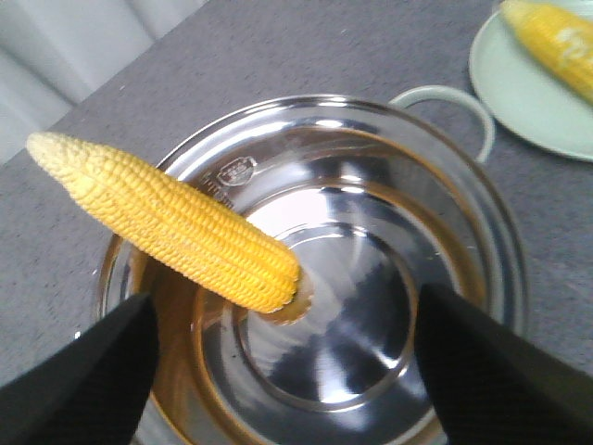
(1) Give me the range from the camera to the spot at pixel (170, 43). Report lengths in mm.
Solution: 540
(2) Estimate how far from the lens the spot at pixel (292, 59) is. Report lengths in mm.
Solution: 505
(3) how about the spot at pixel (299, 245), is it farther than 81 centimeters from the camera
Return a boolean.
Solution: false
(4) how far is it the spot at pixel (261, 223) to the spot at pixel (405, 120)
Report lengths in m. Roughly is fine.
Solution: 0.13
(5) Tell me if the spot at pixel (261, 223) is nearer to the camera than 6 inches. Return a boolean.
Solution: false
